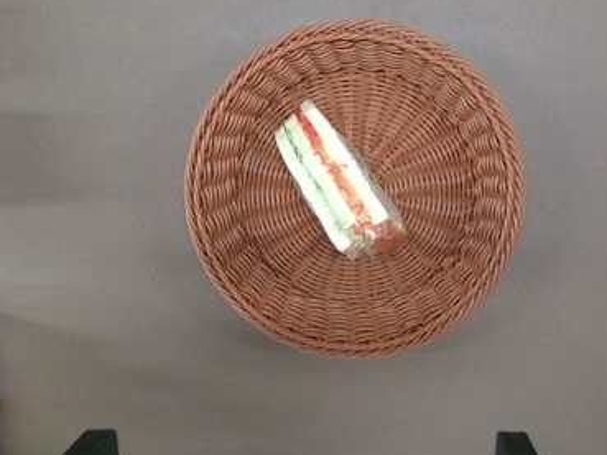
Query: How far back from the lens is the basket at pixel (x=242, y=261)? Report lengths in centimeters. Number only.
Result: 58.7
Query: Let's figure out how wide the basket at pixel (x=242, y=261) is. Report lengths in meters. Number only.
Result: 0.290
